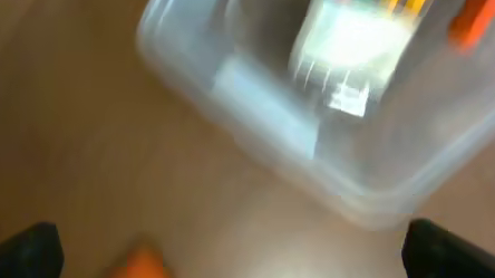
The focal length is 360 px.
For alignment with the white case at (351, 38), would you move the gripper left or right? right
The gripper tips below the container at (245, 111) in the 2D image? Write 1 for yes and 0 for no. 1
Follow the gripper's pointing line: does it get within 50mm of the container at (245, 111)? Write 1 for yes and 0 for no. 0
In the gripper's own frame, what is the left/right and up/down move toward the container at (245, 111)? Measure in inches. 0.4 right / 2.5 down
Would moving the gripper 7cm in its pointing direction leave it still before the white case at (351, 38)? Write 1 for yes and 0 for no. 1
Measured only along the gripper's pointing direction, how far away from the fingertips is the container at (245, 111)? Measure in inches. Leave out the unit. 8.1
